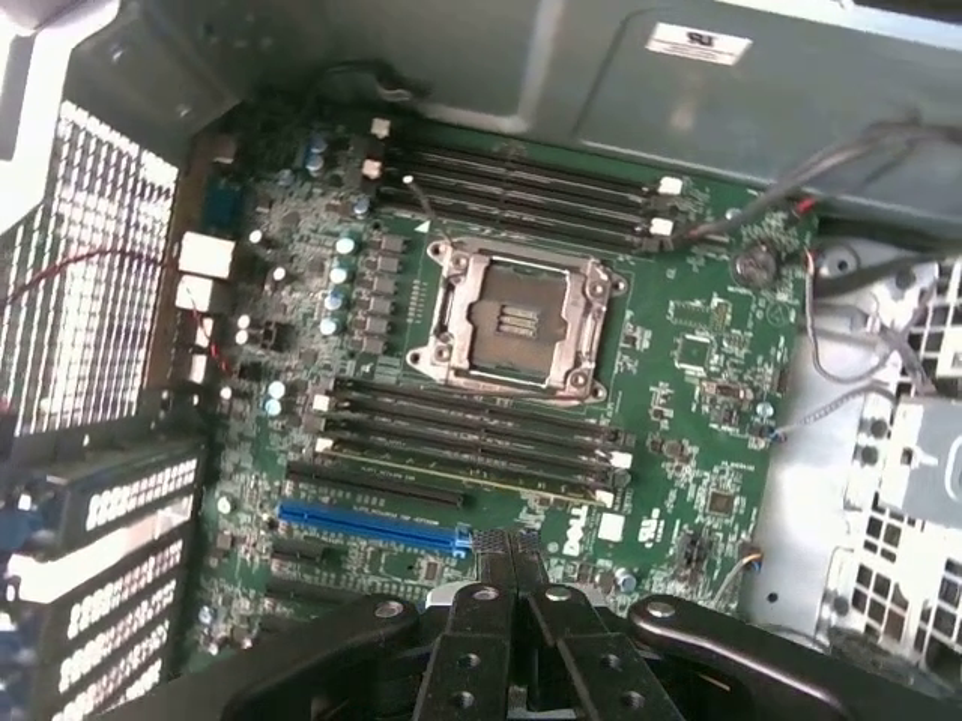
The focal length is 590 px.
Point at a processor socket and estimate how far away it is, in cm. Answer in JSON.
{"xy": [519, 311], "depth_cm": 30.2}
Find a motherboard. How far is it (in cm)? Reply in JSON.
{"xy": [472, 338], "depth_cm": 30.1}
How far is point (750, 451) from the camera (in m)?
0.308
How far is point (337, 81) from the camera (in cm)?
28.0
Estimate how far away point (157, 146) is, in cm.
24.3
